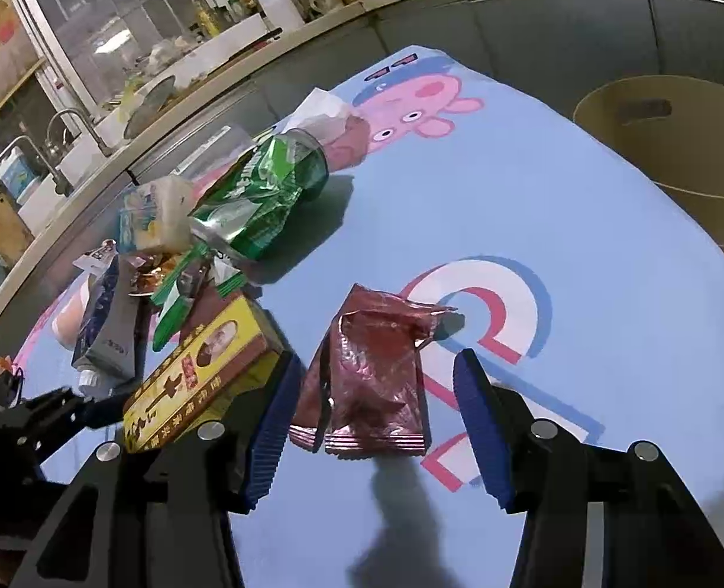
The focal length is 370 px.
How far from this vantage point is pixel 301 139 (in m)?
0.233

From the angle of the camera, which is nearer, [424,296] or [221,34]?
[424,296]

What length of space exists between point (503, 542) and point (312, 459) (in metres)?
0.086

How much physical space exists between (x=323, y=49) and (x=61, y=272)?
0.915 m

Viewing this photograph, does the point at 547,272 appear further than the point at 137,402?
No

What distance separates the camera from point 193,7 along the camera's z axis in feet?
3.420

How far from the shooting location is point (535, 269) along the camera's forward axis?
0.149m

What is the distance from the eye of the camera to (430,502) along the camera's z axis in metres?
0.114

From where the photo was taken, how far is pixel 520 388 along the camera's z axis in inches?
4.90

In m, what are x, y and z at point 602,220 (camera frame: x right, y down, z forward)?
(0.112, -0.033, 0.142)

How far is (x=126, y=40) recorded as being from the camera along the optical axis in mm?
998

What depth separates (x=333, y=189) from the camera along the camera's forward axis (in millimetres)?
271

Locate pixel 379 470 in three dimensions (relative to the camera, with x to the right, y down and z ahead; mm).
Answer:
(6, 69, 130)

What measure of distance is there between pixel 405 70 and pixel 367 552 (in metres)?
0.459

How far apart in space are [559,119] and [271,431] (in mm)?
233

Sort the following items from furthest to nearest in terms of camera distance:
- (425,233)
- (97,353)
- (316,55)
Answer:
1. (316,55)
2. (97,353)
3. (425,233)

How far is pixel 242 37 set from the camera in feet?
3.360
